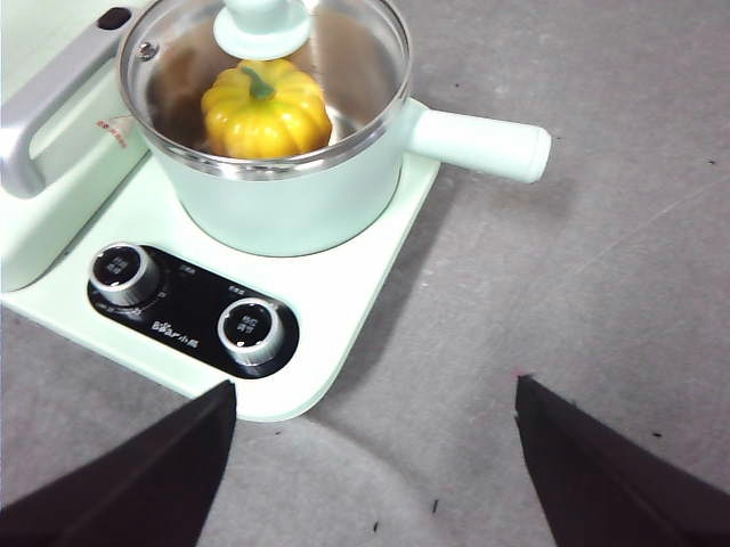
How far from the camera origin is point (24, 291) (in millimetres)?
310

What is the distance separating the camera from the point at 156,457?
0.283 ft

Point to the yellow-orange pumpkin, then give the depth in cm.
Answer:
(265, 108), 31.6 cm

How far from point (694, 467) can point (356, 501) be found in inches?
8.27

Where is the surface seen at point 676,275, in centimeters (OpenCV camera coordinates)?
(22.4, 0.3, 38.3)

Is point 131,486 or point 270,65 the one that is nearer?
point 131,486

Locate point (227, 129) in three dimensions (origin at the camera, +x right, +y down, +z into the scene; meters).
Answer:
(-0.089, -0.087, 0.315)

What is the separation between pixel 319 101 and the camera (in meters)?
0.330

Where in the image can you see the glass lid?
[355,58]

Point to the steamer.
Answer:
(286,199)

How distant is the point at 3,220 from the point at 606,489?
0.334m

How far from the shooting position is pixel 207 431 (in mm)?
104

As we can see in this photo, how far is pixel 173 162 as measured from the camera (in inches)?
10.41

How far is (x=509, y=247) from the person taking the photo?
0.394 metres

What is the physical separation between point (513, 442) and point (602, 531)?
258 mm

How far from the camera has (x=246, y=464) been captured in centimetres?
31.9

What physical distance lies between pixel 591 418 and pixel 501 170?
21.4 cm

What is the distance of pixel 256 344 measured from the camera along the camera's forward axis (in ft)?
0.910

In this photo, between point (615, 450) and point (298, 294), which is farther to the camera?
point (298, 294)

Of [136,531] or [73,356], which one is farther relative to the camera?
[73,356]
